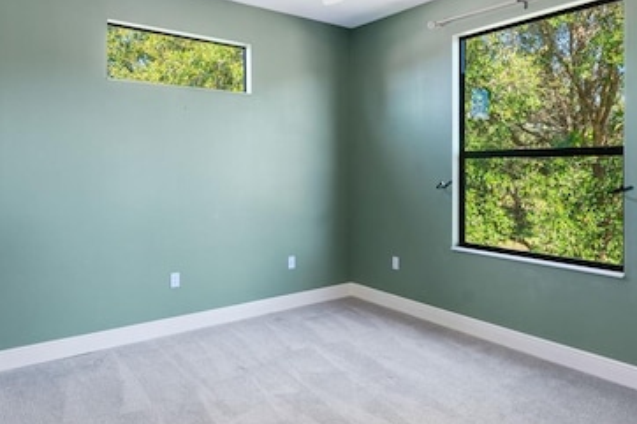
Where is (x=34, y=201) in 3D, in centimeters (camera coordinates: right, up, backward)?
(-181, 8, -330)

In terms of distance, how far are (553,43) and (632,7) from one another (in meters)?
0.55

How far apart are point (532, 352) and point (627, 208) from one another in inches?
45.1

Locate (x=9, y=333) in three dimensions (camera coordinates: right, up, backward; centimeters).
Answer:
(-191, -74, -328)

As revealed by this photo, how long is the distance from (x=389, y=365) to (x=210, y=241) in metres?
1.69

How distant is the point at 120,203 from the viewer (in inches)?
143

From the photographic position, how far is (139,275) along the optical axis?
12.3 feet

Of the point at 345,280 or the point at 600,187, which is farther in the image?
the point at 345,280

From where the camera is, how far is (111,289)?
143 inches

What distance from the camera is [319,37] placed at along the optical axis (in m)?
4.62

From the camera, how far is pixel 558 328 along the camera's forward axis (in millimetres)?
3302

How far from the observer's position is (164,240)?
12.6 ft

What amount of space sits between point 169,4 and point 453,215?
270cm

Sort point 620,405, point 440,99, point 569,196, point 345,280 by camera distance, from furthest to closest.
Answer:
1. point 345,280
2. point 440,99
3. point 569,196
4. point 620,405

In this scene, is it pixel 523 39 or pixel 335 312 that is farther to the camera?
pixel 335 312

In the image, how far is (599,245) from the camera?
3138 mm

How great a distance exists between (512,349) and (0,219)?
3.42 meters

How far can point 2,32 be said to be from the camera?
3.12 metres

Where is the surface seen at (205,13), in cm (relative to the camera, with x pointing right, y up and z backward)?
(-89, 157, -391)

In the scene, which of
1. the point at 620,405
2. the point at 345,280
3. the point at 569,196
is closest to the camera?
the point at 620,405

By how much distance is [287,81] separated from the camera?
14.6ft

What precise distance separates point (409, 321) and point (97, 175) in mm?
2605

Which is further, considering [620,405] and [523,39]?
[523,39]
